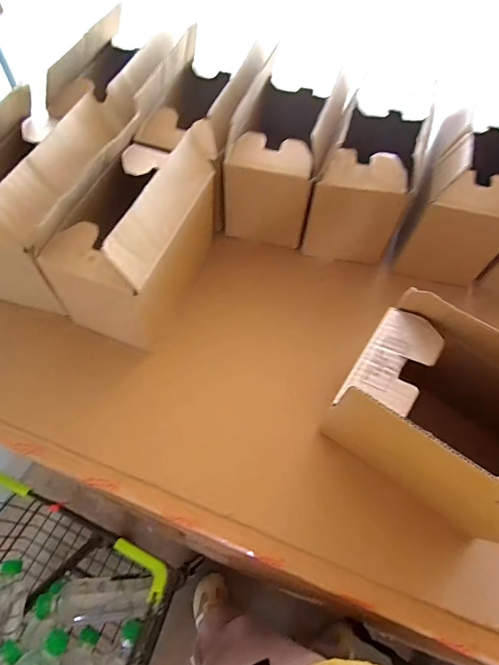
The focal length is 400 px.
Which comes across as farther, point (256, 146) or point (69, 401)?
point (69, 401)

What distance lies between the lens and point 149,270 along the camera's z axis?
46.7 centimetres

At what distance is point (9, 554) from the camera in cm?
70.7

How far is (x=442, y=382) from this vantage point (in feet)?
1.677

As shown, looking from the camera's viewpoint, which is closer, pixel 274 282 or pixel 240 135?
pixel 240 135

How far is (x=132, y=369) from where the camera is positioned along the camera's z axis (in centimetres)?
69.9

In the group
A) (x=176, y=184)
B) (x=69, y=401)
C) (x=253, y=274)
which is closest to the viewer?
(x=176, y=184)

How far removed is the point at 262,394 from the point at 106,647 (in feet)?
1.674

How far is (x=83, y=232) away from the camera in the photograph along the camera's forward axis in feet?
1.551

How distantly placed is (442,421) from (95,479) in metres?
0.488

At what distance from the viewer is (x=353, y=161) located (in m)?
0.561

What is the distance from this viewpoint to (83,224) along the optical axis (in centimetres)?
47.4

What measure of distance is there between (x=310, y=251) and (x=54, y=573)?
2.444ft

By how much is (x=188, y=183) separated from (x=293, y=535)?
0.622 metres

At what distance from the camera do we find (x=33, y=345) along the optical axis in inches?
24.04

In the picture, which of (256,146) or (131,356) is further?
(131,356)

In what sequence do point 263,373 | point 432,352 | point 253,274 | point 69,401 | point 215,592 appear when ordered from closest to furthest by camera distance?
point 432,352 → point 69,401 → point 253,274 → point 263,373 → point 215,592

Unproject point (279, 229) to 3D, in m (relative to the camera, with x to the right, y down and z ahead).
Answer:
(0.052, -0.176, 0.676)

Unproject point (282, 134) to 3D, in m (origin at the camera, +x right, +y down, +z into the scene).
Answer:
(0.057, -0.339, 0.679)

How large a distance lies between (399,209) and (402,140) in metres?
0.128

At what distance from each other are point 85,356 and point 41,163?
30.8 centimetres

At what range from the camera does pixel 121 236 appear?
0.426 m

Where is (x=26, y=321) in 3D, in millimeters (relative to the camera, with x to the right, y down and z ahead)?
(-340, -17, 603)
